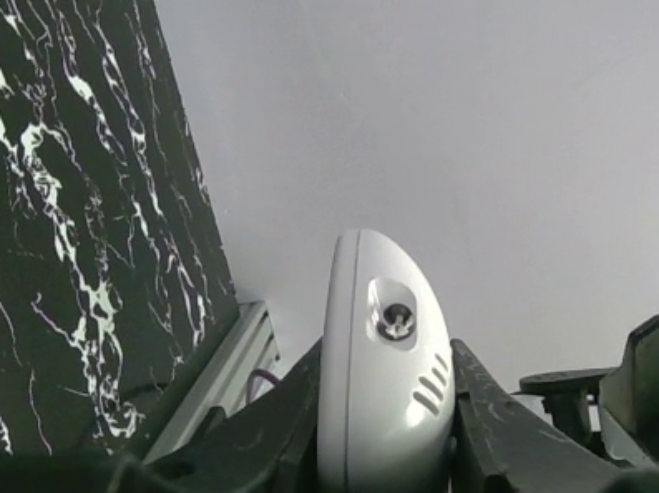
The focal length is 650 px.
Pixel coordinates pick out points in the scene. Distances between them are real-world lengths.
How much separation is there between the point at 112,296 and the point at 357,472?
42.0 centimetres

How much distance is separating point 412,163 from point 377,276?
0.623 metres

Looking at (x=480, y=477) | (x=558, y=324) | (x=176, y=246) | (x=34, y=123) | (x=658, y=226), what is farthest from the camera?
(x=558, y=324)

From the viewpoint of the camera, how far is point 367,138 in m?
0.706

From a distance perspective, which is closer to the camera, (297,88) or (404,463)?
(404,463)

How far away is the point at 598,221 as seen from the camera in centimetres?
70.0

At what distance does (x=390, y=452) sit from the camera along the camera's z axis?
84 mm

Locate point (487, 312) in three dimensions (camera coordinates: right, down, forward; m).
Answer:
(0.188, 0.079, 0.755)

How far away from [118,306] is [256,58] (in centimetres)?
33.0

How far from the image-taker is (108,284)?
18.55 inches

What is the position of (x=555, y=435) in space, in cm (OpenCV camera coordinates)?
(3.1, 2.6, 8.4)

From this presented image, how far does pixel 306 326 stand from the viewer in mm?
799

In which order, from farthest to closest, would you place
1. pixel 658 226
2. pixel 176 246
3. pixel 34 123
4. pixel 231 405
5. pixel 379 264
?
pixel 658 226 > pixel 231 405 > pixel 176 246 > pixel 34 123 > pixel 379 264

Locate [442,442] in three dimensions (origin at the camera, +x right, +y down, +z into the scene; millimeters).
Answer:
(16, 28, 91)

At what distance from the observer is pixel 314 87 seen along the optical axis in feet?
2.282

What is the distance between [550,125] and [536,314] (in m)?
0.223

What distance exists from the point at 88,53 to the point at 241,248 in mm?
315

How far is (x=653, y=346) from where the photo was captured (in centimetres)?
19.9

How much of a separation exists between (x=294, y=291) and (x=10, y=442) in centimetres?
45.1

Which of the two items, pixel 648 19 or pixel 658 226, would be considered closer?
pixel 648 19

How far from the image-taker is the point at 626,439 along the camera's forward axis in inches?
9.61

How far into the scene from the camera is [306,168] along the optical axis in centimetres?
72.7

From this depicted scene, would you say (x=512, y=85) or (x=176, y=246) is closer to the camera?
(x=176, y=246)
